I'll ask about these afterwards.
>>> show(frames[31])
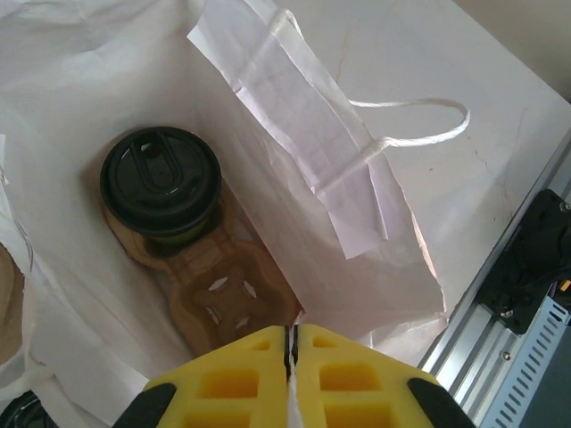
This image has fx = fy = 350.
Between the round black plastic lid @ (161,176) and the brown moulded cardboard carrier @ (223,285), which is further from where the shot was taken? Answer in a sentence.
Between the brown moulded cardboard carrier @ (223,285) and the round black plastic lid @ (161,176), the greater distance from the camera belongs to the brown moulded cardboard carrier.
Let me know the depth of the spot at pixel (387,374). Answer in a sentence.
The distance between the lens and the spot at pixel (387,374) is 65 mm.
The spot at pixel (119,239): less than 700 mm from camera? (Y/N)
Y
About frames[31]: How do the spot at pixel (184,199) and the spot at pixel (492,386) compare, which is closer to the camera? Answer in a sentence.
Comparing the spot at pixel (184,199) and the spot at pixel (492,386), the smaller distance from the camera belongs to the spot at pixel (184,199).
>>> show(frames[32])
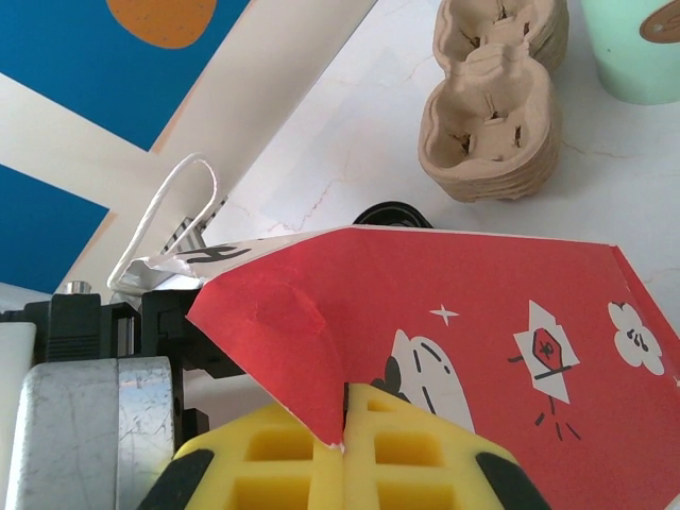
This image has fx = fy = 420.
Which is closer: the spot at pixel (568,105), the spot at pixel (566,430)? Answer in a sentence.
Of the spot at pixel (568,105) and the spot at pixel (566,430), the lower depth value goes to the spot at pixel (566,430).
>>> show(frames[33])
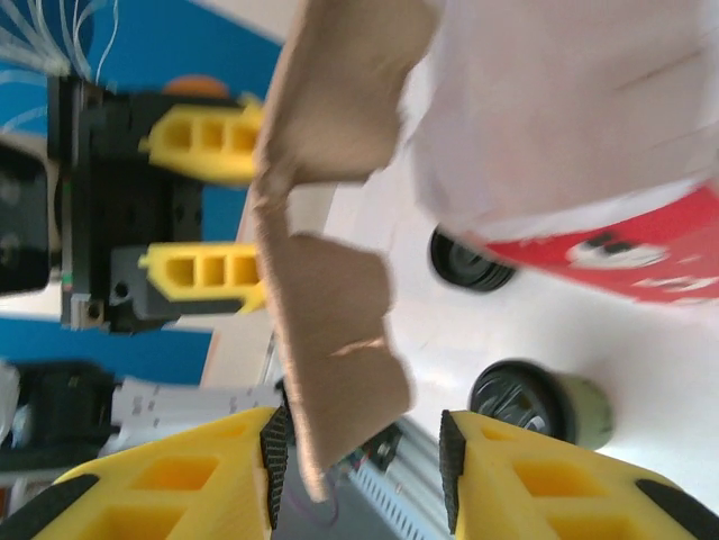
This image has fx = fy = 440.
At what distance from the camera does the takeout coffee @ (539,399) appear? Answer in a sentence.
The takeout coffee @ (539,399) appears at a camera distance of 311 mm.
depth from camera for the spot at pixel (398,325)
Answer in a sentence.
Looking through the camera, the spot at pixel (398,325) is about 617 mm away.
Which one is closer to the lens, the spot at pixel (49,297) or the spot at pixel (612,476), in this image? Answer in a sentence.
The spot at pixel (49,297) and the spot at pixel (612,476) differ in depth, and the closer of them is the spot at pixel (612,476).
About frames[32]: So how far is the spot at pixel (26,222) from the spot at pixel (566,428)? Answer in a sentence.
The real-world distance between the spot at pixel (26,222) and the spot at pixel (566,428) is approximately 792 mm.
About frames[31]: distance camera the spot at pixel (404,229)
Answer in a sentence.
The z-distance from the camera to the spot at pixel (404,229) is 147 mm.
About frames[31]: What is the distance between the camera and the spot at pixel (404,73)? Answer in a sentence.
The depth of the spot at pixel (404,73) is 486 mm.
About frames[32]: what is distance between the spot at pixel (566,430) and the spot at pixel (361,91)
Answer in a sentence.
Measured in 3D, the distance from the spot at pixel (566,430) to the spot at pixel (361,91) is 537 mm.
